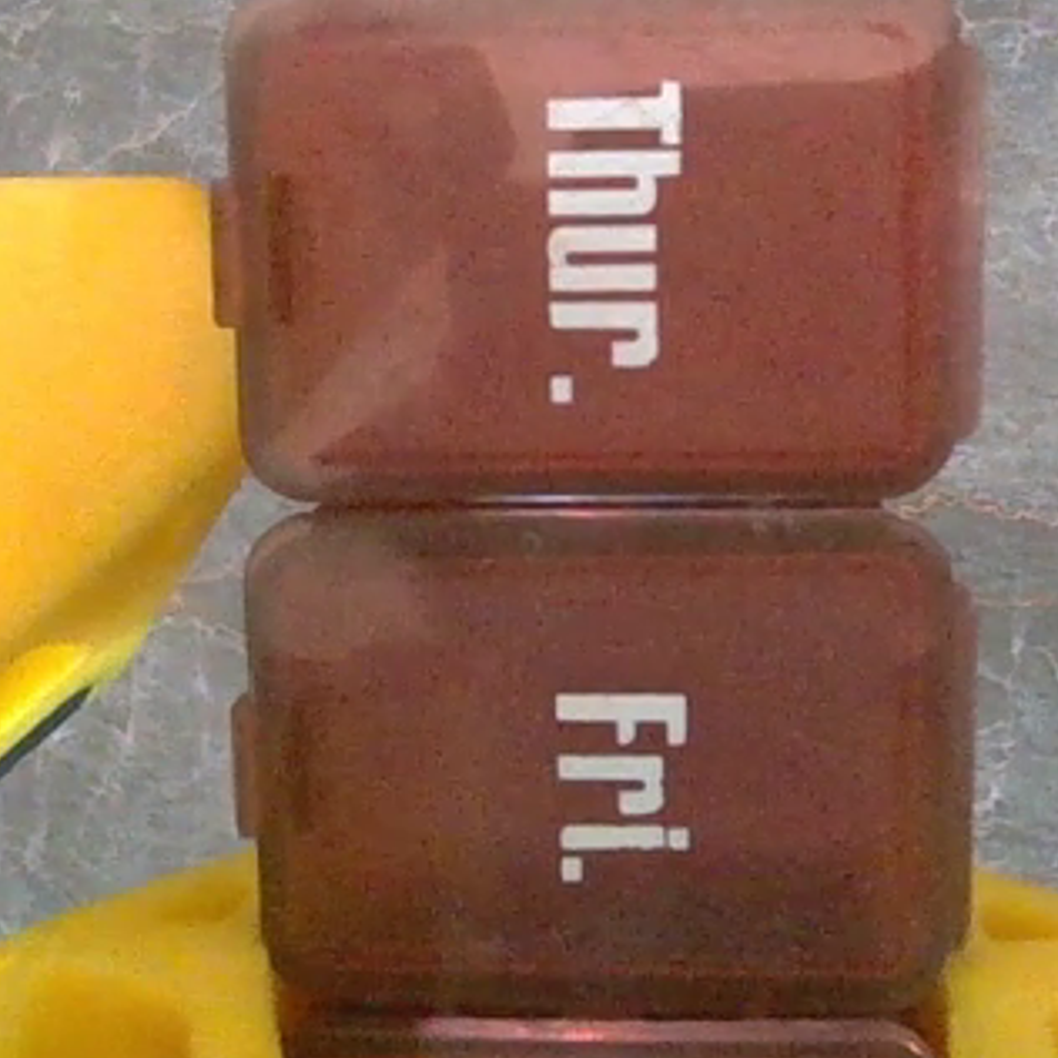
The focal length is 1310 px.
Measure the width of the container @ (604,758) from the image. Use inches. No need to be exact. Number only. 1
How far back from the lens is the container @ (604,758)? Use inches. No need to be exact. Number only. 3
